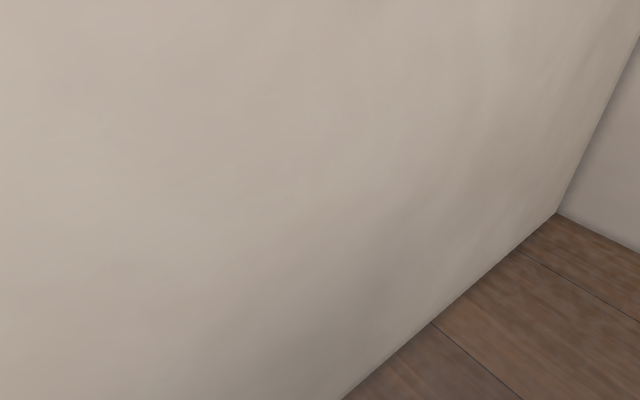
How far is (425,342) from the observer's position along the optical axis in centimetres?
111.5

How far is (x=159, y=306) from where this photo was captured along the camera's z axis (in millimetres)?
445

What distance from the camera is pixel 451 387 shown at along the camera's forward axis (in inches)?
39.86

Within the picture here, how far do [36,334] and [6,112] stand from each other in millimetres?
220

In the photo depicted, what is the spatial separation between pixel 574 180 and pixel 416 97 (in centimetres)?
118.8

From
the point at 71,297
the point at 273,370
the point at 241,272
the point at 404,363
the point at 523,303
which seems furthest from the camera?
the point at 523,303

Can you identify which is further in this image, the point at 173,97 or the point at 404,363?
the point at 404,363

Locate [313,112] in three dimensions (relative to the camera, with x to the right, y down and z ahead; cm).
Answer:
(-0.8, -10.4, 45.1)

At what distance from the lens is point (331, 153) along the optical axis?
0.506 meters

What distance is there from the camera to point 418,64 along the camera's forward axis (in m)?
0.531

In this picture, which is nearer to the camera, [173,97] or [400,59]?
[173,97]

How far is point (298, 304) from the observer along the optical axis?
25.09 inches

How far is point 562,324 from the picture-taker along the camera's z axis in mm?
1147

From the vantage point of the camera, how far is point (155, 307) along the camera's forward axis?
0.442 metres

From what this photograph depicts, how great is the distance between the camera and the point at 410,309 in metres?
1.001

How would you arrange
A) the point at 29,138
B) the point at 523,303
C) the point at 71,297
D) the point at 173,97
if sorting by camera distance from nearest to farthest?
the point at 29,138 → the point at 173,97 → the point at 71,297 → the point at 523,303

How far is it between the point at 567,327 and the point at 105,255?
126.8 centimetres

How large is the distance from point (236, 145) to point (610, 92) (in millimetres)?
1321

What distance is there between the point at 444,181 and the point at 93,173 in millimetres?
623

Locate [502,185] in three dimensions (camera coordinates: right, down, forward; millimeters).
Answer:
(476, -38, 988)

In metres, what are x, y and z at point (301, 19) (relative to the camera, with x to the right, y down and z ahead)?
(-0.019, -0.181, 0.381)

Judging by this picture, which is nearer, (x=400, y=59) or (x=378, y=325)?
(x=400, y=59)

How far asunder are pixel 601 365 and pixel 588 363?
33 mm
